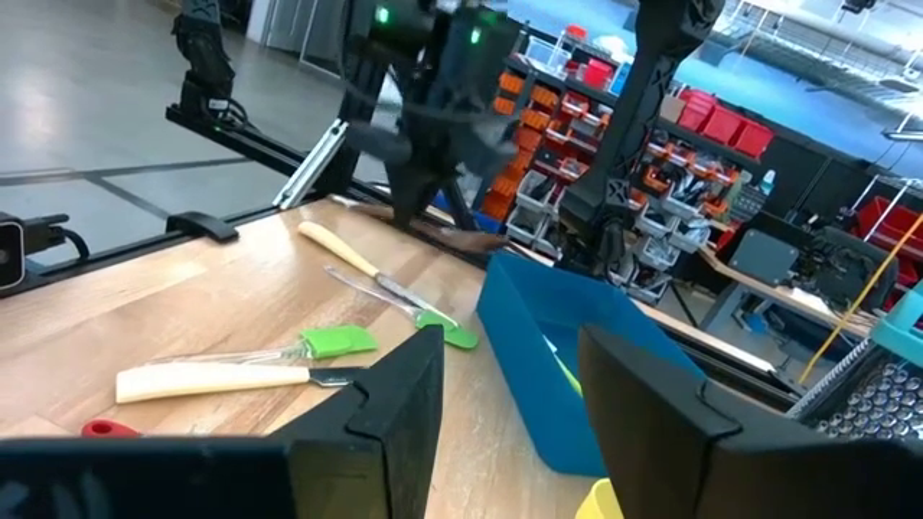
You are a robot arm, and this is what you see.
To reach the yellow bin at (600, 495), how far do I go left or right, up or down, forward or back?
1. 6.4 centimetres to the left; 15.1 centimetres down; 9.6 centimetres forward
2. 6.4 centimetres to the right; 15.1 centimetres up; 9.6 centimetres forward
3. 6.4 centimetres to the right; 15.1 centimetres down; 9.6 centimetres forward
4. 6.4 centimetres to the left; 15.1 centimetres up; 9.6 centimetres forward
3
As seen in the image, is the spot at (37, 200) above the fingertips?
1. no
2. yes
2
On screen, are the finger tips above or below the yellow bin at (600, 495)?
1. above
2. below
1
